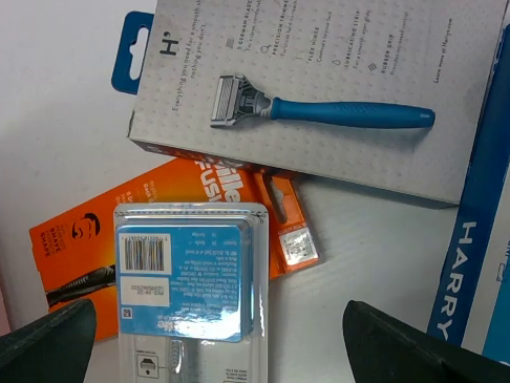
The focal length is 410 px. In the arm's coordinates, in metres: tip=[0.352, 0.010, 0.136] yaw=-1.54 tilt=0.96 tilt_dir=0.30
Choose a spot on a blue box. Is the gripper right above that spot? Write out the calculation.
Blue box: at (495, 309)
Where the gripper would land: (284, 286)
Gap right in the image ≈ 0.108 m
Gap up in the image ≈ -0.005 m
Image right, in the arm's axes = (cos(yaw), sin(yaw)) = (cos(-1.54), sin(-1.54)) = (0.031, -1.000)
Image up, in the arm's axes = (-sin(yaw), cos(yaw)) = (1.000, 0.031)
Move = gap right × image right + gap up × image up = 0.108 × (0.031, -1.000) + (-0.005) × (1.000, 0.031) = (-0.002, -0.108) m
Goal = tip + move = (0.352, 0.010) + (-0.002, -0.108) = (0.350, -0.098) m
Length of the move = √((-0.002)² + (-0.108)²) = 0.108 m
Lined up (within 0.02 m)? 0.108 ≥ 0.02, so no
